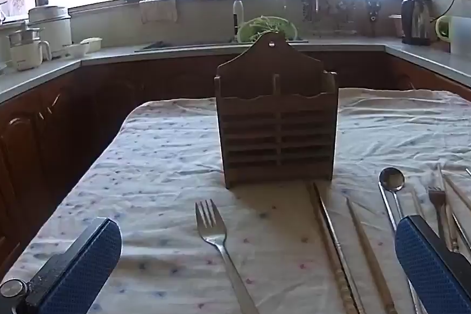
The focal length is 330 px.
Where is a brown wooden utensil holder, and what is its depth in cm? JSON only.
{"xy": [276, 98], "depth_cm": 38.6}
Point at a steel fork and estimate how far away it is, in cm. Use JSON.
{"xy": [210, 224], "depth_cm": 36.0}
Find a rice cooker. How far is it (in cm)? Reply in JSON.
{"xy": [51, 20], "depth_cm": 153.9}
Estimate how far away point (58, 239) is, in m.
0.32
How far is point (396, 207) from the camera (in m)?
0.36
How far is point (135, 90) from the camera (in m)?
1.47
